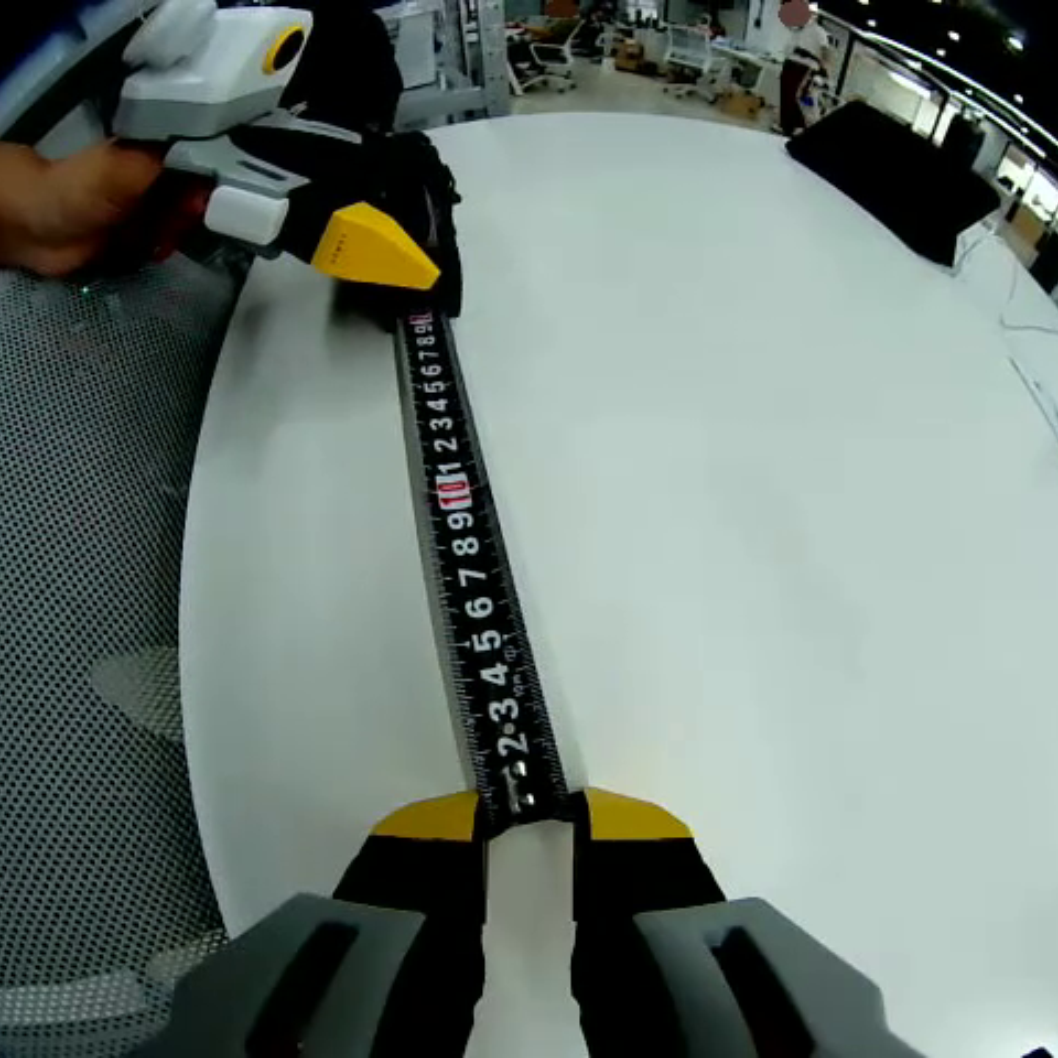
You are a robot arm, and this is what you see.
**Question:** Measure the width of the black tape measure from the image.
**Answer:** 0.023 meters.

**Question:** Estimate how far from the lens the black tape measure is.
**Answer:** 0.122 meters.

